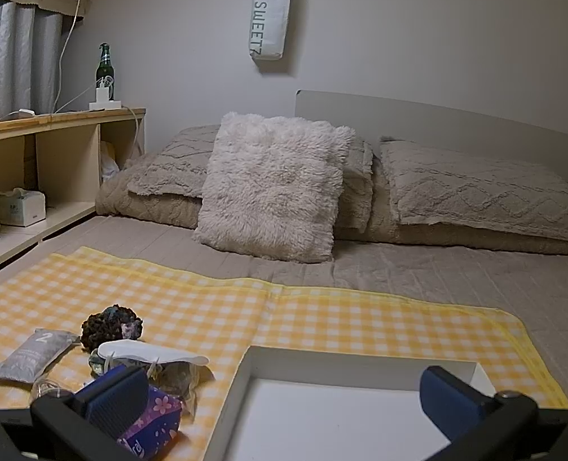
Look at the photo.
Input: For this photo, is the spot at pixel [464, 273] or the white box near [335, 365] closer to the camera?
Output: Closer: the white box near [335, 365]
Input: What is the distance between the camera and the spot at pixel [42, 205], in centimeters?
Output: Around 101.5 centimeters.
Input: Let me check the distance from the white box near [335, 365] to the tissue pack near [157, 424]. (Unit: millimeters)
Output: Roughly 247 millimeters in a straight line.
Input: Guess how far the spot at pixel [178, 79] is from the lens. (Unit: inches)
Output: The depth is 57.1 inches.
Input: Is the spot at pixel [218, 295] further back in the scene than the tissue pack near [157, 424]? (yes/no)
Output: yes
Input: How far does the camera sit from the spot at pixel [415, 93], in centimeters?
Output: 139.4 centimeters from the camera.
